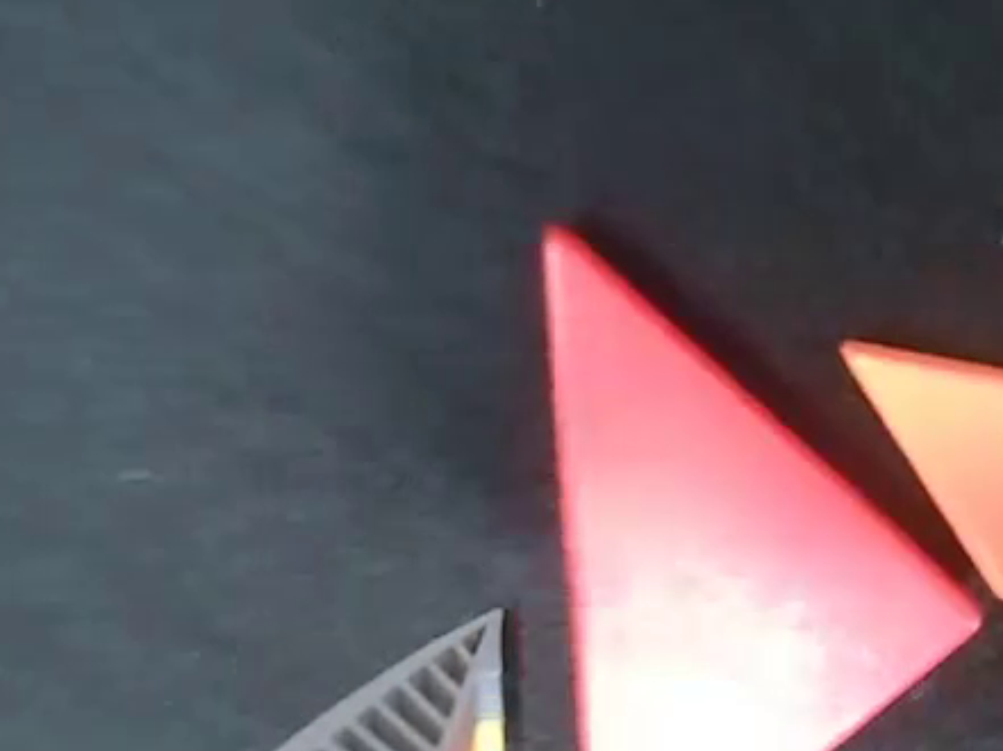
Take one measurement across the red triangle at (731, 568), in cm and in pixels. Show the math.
Physical size ≈ 4.3 cm
Edges: (570, 581), (924, 553)
Apparent size = √((924 − 570)² + (581 − 553)²) = 355 px
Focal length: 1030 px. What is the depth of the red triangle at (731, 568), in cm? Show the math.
Distance from the camera = focal length × physical size / apparent size = 1030 × 4.3 / 355 = 12.5 cm
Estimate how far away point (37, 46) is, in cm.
11.5
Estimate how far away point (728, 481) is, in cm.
12.2
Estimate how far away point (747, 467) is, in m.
0.122
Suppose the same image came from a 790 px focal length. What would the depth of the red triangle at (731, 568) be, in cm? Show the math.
Distance from the camera = focal length × physical size / apparent size = 790 × 4.3 / 355 = 9.6 cm
